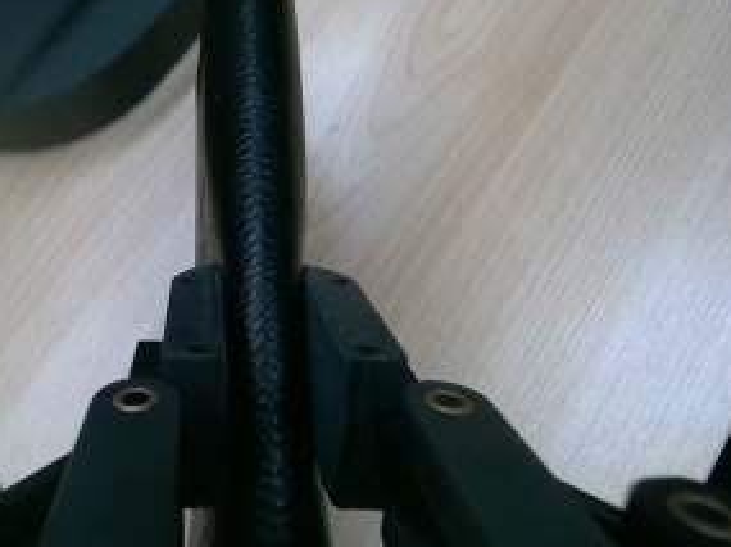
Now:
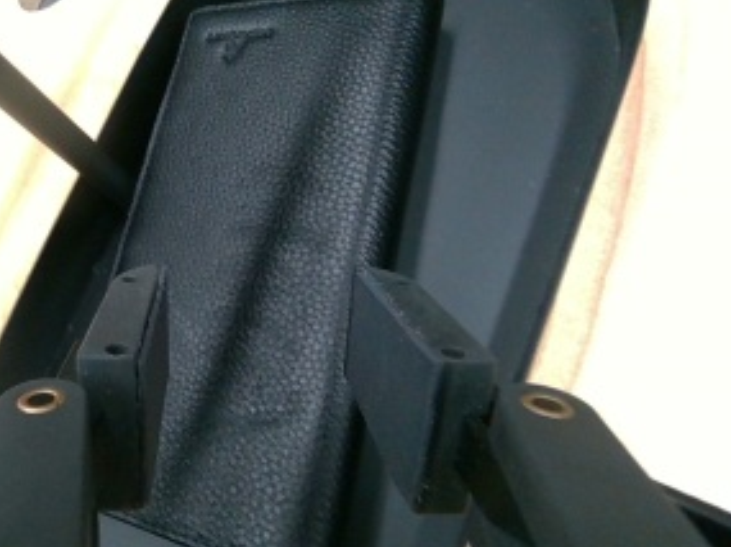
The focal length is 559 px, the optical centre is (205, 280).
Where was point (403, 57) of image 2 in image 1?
out of view
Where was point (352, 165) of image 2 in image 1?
out of view
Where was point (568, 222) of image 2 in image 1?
out of view
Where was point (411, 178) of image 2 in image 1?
out of view
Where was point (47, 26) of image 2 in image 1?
out of view
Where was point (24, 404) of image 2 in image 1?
on the gripper
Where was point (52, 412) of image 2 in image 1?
on the gripper
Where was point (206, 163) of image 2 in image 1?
out of view
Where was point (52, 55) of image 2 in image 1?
out of view
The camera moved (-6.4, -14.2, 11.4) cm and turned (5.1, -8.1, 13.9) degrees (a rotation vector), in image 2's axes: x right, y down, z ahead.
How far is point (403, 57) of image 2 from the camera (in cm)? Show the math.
Match in image 1: out of view, so can't triangulate
Depth ≈ 17.7 cm
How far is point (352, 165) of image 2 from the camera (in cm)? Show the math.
Match in image 1: out of view, so can't triangulate
Depth ≈ 17.0 cm
